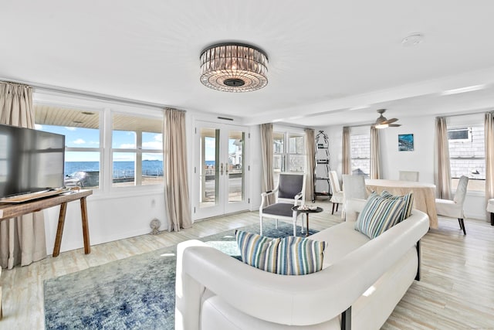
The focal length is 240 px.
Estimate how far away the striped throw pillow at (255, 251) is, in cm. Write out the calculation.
Opposite edges: (235, 232), (280, 241)
True size ~ 23.0 cm
Apparent size = sqrt((280 - 235)**2 + (241 - 232)**2) = 46 px
Depth = focal length * true size / apparent size = 240 * 23.0 / 46 = 120.0 cm
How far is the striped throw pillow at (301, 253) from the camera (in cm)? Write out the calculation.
Opposite edges: (276, 255), (323, 255)
True size ~ 21.9 cm
Apparent size = 323 - 276 = 47 px
Depth = focal length * true size / apparent size = 240 * 21.9 / 47 = 111.8 cm
